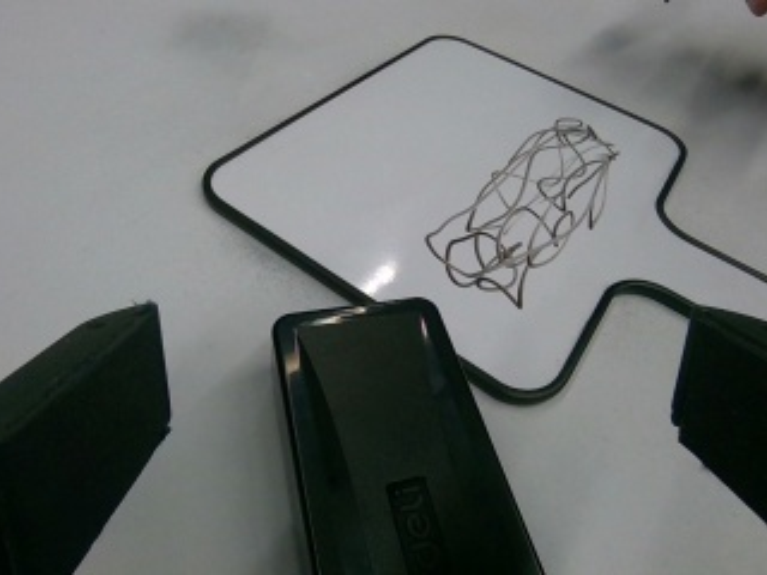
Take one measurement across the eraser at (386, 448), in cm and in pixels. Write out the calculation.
Real size ≈ 4.9 cm
Edges: (293, 464), (487, 432)
Size in the image = sqrt((487 - 293)^2 + (464 - 432)^2) = 197 px
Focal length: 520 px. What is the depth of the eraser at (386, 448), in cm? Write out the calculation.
Distance from the camera = focal length * real size / size in the image = 520 * 4.9 / 197 = 12.9 cm
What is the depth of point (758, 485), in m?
0.074
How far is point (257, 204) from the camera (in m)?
0.211
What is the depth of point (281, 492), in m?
0.145
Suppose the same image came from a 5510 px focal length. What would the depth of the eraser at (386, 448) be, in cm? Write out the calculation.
Distance from the camera = focal length * real size / size in the image = 5510 * 4.9 / 197 = 137.1 cm
